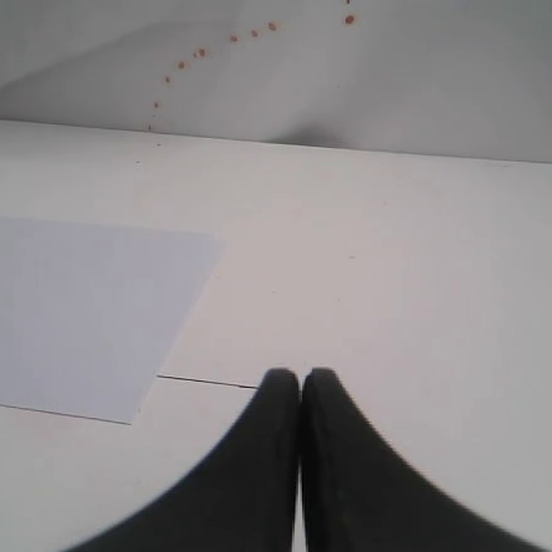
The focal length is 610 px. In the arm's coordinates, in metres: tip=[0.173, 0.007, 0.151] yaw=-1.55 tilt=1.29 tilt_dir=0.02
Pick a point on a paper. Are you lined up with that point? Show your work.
Paper: pixel (25, 313)
Going straight down, the gripper lands: below the image
Offset right in the image ≈ -0.177 m
Offset up in the image ≈ 0.251 m
Image right, in the arm's axes = (cos(yaw), sin(yaw)) = (cos(-1.55), sin(-1.55)) = (0.021, -1.000)
Image up, in the arm's axes = (-sin(yaw), cos(yaw)) = (1.000, 0.021)
Move = offset right × image right + offset up × image up = -0.177 × (0.021, -1.000) + 0.251 × (1.000, 0.021) = (0.247, 0.182) m
New position = tip + move = (0.173, 0.007) + (0.247, 0.182) = (0.420, 0.189) m
Distance to move = √(0.247² + 0.182²) = 0.307 m
Lined up (within 0.02 m)? 0.307 ≥ 0.02, so no
